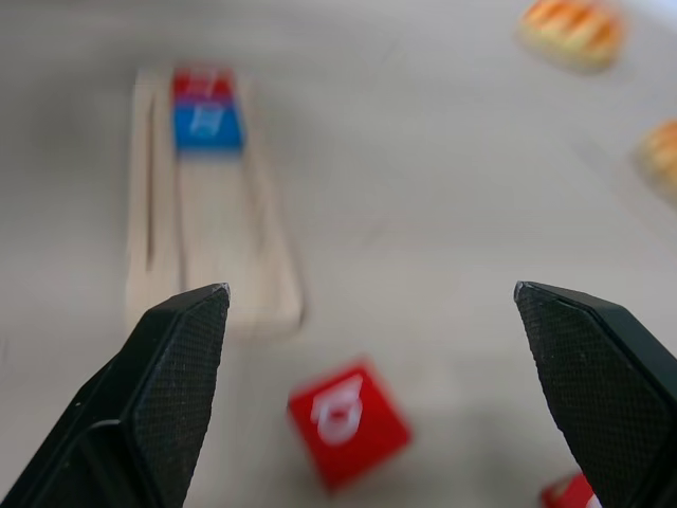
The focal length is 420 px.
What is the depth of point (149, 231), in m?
0.161
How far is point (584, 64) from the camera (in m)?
0.362
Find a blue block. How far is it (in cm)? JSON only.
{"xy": [205, 126], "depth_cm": 20.1}
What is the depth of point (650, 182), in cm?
25.9
